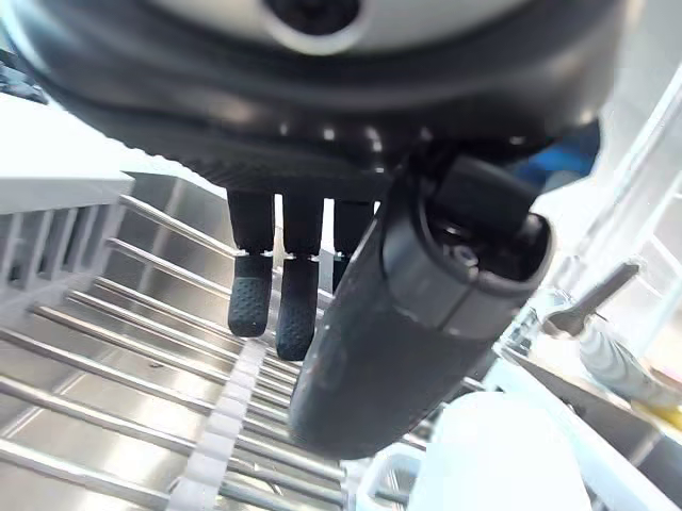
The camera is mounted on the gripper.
(1) Based on this photo, what's the distance between pixel (x=4, y=363) and pixel (x=297, y=444)? Use m. Tell me briefly.
Solution: The distance from pixel (x=4, y=363) to pixel (x=297, y=444) is 0.166 m.
(2) Based on this photo, what's the distance between pixel (x=241, y=163) and pixel (x=379, y=320)? Use m. Tell me briefly.
Solution: The distance from pixel (x=241, y=163) to pixel (x=379, y=320) is 0.040 m.
(3) Based on this photo, what's the distance between pixel (x=242, y=279) and pixel (x=295, y=331)? Use m. Tell me briefly.
Solution: The distance from pixel (x=242, y=279) to pixel (x=295, y=331) is 0.033 m.
(4) whats closer to the camera pixel (x=241, y=163) or pixel (x=295, y=331)
Use a full sentence.
Solution: When pixel (x=241, y=163) and pixel (x=295, y=331) are compared by distance to the camera, the closer is pixel (x=241, y=163).
